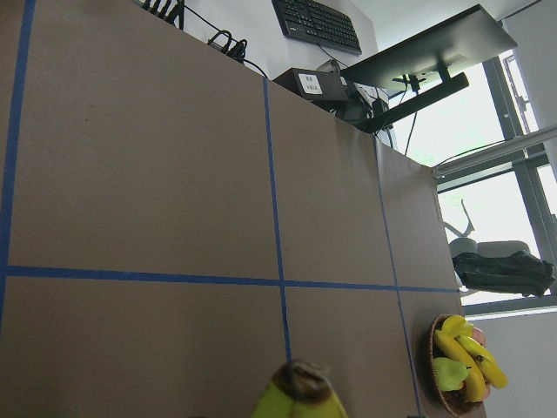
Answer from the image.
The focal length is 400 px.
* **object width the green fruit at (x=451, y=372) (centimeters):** 6.9
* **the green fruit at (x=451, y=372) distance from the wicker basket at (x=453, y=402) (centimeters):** 11.0
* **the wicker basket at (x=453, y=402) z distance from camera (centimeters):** 94.0
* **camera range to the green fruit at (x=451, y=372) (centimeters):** 88.9
